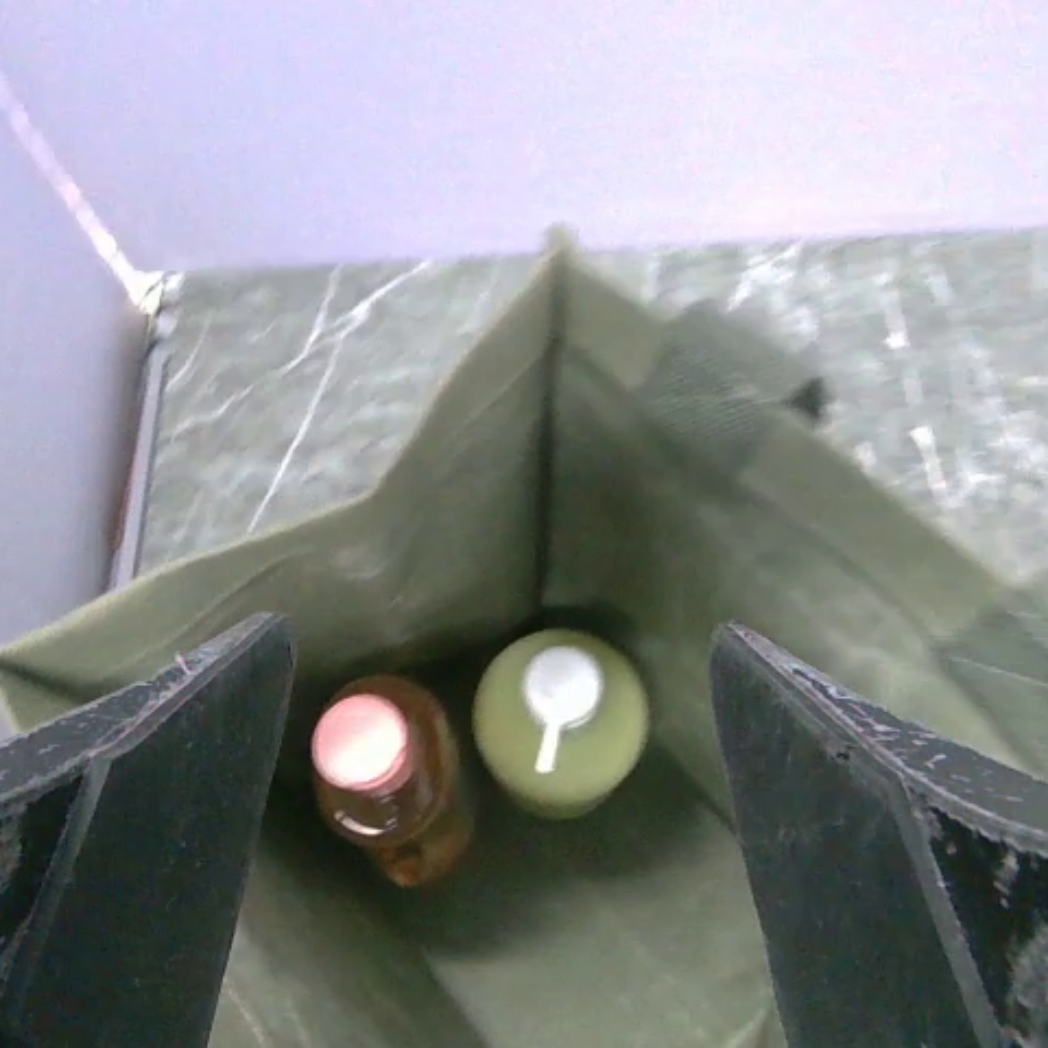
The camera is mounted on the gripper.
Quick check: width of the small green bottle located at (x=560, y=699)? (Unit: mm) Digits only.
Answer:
75
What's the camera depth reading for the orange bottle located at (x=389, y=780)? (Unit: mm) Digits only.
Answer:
286
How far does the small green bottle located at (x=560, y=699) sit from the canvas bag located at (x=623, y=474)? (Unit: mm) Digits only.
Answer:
88
